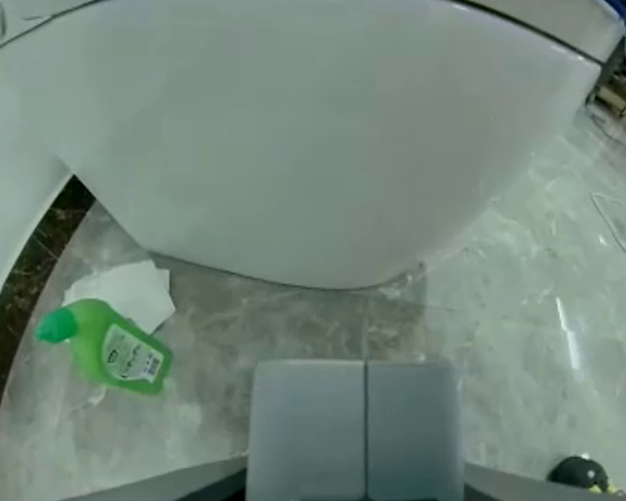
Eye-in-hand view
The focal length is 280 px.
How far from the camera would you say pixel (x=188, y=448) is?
33.8cm
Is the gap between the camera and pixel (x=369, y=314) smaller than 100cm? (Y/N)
Y
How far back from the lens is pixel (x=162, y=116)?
25.4cm
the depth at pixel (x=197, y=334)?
45.2cm
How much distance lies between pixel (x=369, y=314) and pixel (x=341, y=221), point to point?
21.0cm
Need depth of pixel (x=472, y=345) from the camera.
44.1cm
